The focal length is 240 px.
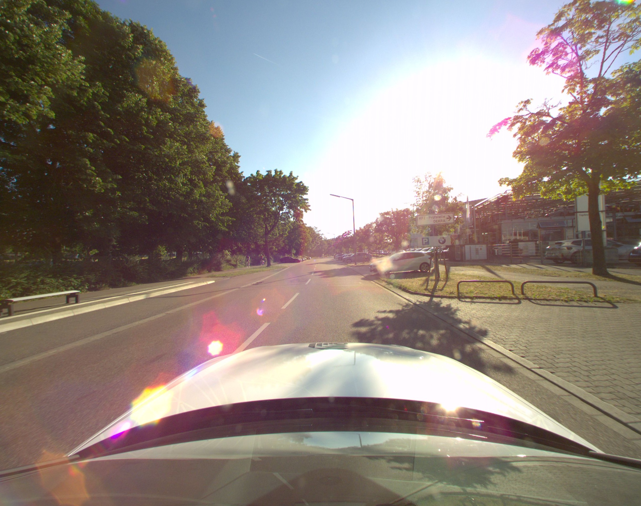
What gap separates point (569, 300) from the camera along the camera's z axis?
630cm

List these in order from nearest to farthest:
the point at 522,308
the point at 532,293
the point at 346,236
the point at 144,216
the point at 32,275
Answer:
the point at 522,308 → the point at 532,293 → the point at 32,275 → the point at 144,216 → the point at 346,236

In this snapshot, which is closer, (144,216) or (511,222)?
(144,216)

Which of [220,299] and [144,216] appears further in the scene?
[144,216]

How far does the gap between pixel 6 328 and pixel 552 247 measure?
2380cm

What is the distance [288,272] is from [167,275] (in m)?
10.5

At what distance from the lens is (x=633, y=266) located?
12.0 meters

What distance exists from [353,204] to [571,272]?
21158 millimetres

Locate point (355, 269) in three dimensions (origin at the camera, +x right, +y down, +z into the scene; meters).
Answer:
(3.03, 1.72, 23.40)

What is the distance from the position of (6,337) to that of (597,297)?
1421 cm

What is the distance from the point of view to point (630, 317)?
15.6 feet

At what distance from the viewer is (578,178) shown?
10.1 m

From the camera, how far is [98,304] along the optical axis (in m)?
8.18

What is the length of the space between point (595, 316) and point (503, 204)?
43.6 metres

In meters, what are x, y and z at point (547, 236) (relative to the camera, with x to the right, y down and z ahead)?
(28.56, -1.90, 30.84)

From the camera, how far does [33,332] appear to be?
566 cm

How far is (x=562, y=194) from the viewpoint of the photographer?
11.3 metres

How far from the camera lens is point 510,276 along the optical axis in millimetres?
11459

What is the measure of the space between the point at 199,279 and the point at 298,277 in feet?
24.8

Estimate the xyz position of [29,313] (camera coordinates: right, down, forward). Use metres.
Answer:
(-8.77, 1.83, 7.13)

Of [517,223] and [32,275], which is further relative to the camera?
[517,223]

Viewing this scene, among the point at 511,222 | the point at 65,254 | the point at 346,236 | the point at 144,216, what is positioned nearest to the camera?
the point at 65,254

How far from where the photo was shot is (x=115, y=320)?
6.73 metres
